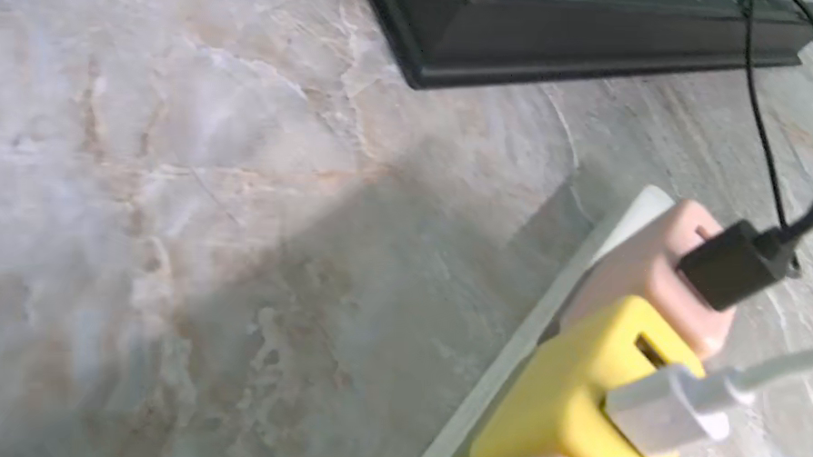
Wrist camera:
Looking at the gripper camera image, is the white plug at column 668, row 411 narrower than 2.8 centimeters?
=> Yes
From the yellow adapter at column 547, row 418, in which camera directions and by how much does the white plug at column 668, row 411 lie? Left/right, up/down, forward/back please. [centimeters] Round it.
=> 2 centimeters to the right, 0 centimeters up, 0 centimeters back
